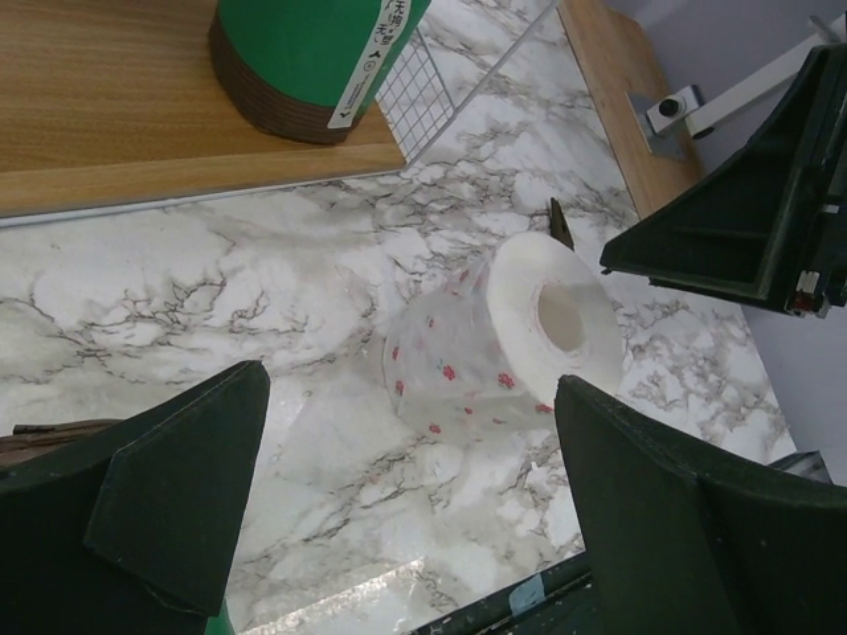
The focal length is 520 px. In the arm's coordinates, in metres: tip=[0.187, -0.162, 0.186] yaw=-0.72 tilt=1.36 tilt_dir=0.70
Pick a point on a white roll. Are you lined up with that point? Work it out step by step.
White roll: pixel (481, 349)
Spot straight below the gripper: (233, 471)
Offset right in the picture ≈ 0.092 m
Offset up in the picture ≈ 0.057 m
Picture right, in the arm's axes = (cos(yaw), sin(yaw)) = (cos(-0.72), sin(-0.72)) = (0.752, -0.659)
Picture up, in the arm's axes = (-sin(yaw), cos(yaw)) = (0.659, 0.752)
Move = offset right × picture right + offset up × picture up = 0.092 × (0.752, -0.659) + 0.057 × (0.659, 0.752) = (0.107, -0.018) m
Goal = tip + move = (0.187, -0.162) + (0.107, -0.018) = (0.294, -0.180) m
Distance to move = √(0.107² + (-0.018)²) = 0.109 m
Lined up (within 0.02 m)? 0.109 ≥ 0.02, so no
